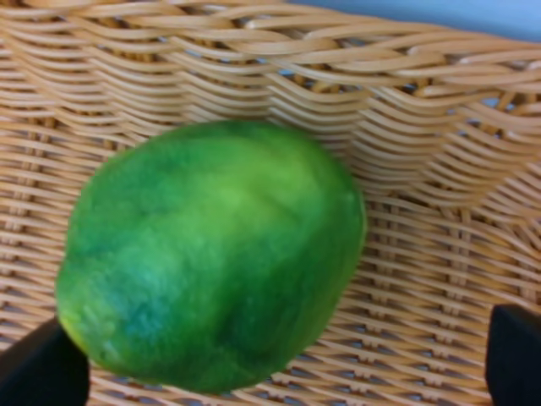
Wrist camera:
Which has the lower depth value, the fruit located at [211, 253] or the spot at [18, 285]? the fruit located at [211, 253]
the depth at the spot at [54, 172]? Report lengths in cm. 17.3 cm
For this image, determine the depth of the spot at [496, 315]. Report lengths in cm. 11.1 cm
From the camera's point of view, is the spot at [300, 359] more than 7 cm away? yes
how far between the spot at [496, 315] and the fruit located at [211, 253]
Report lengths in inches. 2.5 in
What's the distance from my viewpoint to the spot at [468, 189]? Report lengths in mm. 165 mm
